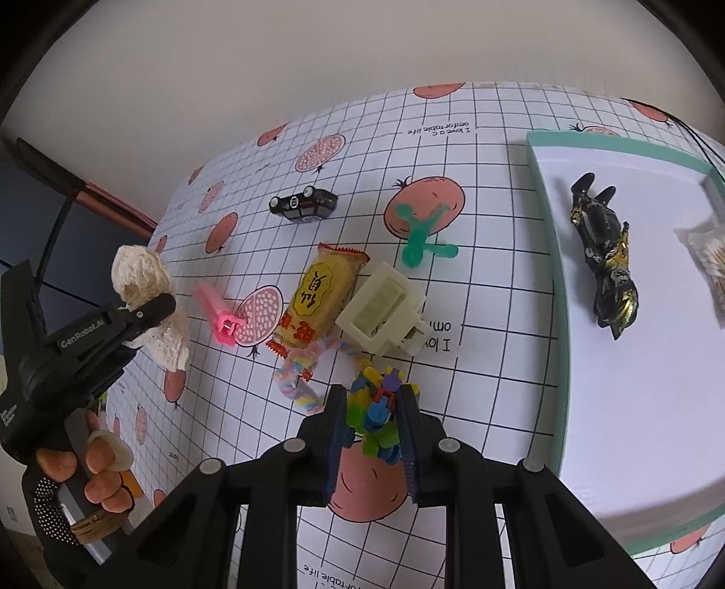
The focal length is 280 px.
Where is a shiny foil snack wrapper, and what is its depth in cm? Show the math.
Pixel: (328, 281)
Endpoints: (285, 357), (346, 247)
Span in the image = sqrt((346 - 285)^2 + (357 - 247)^2) = 126 px
True span: about 9.7 cm
Depth = focal length * true span / span in the image = 280 * 9.7 / 126 = 21.6 cm
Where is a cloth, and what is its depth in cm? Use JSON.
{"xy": [139, 277], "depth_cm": 16.2}
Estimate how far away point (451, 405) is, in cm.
16.2
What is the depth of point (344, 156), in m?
0.277
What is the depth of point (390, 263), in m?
0.210
